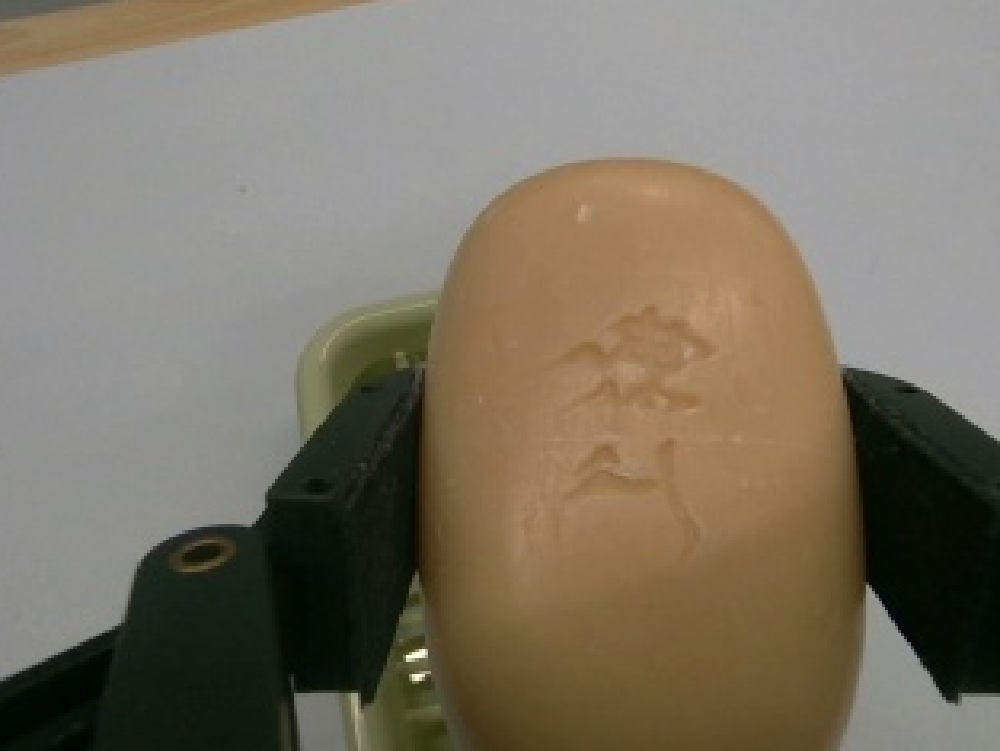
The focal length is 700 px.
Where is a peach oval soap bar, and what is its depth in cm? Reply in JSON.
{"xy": [643, 516], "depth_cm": 7.4}
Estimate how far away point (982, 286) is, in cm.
22.6
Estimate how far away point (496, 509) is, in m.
0.076
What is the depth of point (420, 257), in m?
0.222
